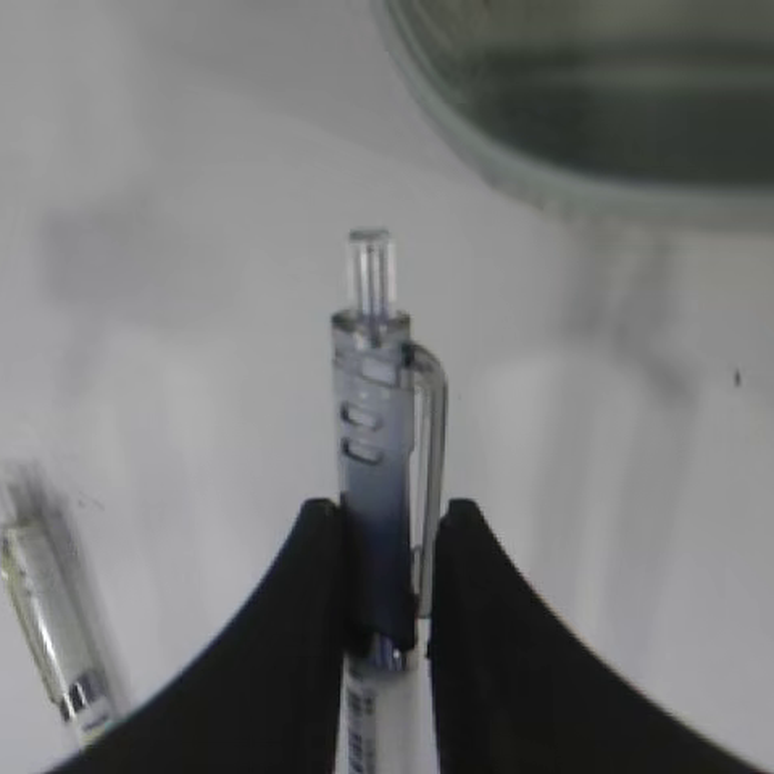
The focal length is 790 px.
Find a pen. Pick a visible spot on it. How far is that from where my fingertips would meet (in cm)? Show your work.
Where the fingertips would meet: pixel (383, 522), depth ≈ 12.1 cm
Pen: pixel (68, 660), depth ≈ 20.6 cm
Ahead = object depth − fingertip depth = 20.6 − 12.1 = 8.5 cm
Right of the fingertips ≈ -8.2 cm
Down from the fingertips ≈ 5.3 cm
Distance = √(ahead² + right² + down²) = √(8.5² + (-8.2)² + 5.3²) = 12.9 cm
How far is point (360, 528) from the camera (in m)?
0.111
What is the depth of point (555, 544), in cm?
19.8
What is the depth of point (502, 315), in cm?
19.7
